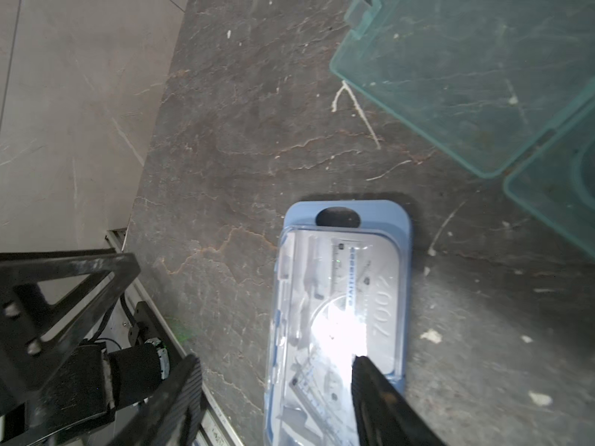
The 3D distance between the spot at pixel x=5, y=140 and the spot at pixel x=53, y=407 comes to 0.381 meters.
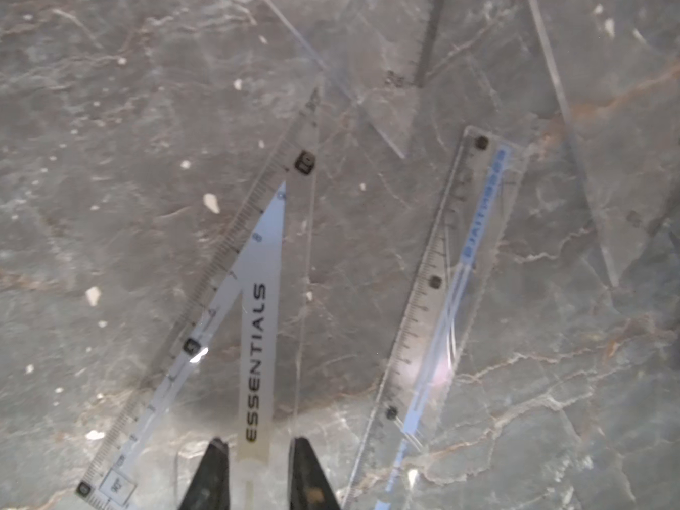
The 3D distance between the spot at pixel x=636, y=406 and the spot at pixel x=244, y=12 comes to 0.215 meters.
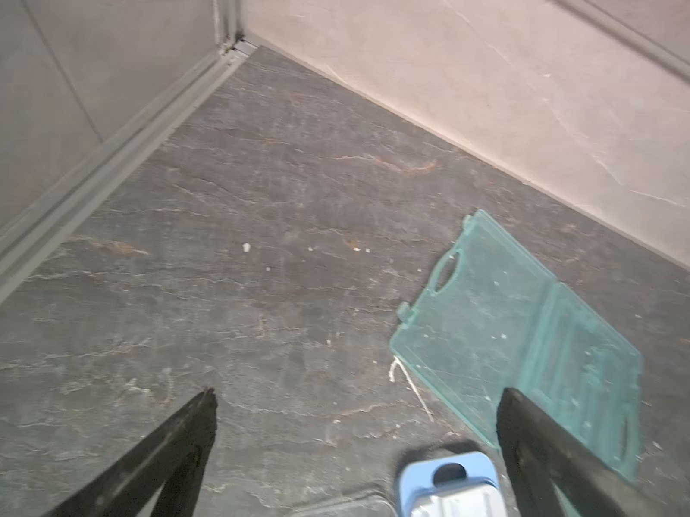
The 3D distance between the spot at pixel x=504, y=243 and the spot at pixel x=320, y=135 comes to 0.322 meters.
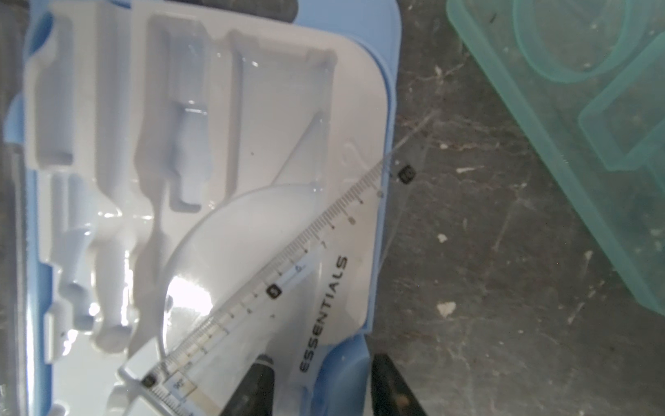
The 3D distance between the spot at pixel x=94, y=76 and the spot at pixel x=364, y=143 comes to 0.074 meters.
